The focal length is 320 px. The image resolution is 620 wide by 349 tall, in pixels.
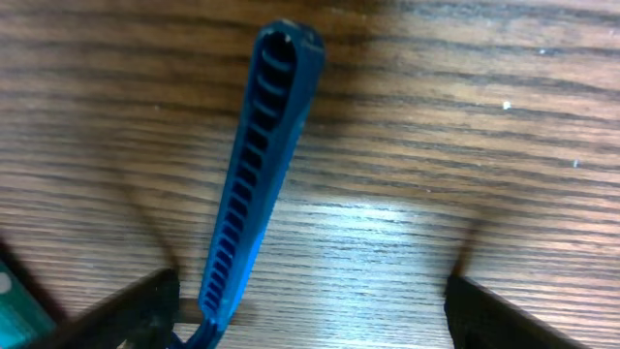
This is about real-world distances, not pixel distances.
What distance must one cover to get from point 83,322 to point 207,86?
0.05 m

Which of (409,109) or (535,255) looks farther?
(535,255)

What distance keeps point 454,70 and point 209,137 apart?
0.05m

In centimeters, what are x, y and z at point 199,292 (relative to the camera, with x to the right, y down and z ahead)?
(-3.6, 3.8, 10.2)

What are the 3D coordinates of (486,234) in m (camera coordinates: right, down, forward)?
(0.046, 0.015, 0.082)

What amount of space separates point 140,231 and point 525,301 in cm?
11.7

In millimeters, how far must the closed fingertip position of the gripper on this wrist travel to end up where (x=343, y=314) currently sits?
20

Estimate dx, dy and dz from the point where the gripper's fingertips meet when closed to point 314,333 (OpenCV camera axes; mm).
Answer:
(2, 22, 16)

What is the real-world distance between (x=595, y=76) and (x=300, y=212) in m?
0.07

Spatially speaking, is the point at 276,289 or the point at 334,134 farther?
the point at 276,289

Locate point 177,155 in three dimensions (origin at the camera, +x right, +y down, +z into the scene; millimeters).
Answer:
(-31, -5, 74)

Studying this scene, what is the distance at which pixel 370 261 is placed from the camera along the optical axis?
3.54 inches

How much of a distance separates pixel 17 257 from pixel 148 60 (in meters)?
0.08

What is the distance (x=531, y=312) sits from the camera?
99 millimetres

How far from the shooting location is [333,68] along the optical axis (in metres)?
0.06

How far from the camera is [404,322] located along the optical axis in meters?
0.10

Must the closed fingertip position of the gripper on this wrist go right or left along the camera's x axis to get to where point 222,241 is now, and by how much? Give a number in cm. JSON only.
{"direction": "left", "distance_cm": 2.1}

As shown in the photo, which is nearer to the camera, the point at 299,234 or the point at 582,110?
the point at 582,110

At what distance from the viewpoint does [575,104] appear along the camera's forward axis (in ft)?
0.20

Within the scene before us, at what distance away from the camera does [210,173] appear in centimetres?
7.6

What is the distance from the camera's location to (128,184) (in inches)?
3.13

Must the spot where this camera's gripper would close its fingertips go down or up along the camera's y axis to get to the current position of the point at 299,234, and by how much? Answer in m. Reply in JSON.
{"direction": "up", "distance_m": 0.018}

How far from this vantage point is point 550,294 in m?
0.09

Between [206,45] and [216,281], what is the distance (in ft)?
0.20

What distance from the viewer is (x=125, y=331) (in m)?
0.07
